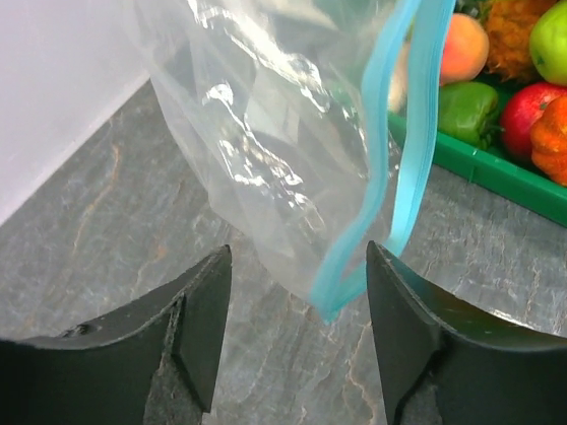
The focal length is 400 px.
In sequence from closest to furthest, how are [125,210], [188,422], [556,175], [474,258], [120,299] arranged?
1. [188,422]
2. [556,175]
3. [474,258]
4. [120,299]
5. [125,210]

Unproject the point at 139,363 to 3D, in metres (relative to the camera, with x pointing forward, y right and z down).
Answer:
(0.069, -0.024, 0.026)

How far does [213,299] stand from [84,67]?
2.012ft

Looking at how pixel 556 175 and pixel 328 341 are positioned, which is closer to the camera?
pixel 556 175

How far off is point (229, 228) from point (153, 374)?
16.01 inches

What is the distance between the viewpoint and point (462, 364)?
0.060m

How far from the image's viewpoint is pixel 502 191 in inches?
15.16

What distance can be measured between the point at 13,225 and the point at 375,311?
62.3cm

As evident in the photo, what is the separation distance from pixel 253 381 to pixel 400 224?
260 millimetres

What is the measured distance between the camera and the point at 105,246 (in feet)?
1.713

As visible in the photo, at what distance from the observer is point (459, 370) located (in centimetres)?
6.1

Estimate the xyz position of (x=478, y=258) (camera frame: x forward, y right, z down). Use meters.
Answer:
(0.378, 0.189, 0.044)

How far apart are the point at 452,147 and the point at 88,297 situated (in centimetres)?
44.6

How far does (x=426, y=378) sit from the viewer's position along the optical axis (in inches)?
3.06

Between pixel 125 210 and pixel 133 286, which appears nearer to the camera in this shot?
pixel 133 286

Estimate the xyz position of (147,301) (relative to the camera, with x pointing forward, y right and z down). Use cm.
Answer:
(9.6, -3.2, 2.1)

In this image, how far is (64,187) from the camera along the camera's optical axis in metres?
0.600

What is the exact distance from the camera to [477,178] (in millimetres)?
397

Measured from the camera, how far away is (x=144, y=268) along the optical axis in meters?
0.488

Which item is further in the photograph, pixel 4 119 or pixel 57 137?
pixel 57 137

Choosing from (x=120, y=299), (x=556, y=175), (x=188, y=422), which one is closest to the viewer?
(x=188, y=422)

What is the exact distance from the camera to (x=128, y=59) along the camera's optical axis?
2.145ft

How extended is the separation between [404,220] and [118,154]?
0.514 metres
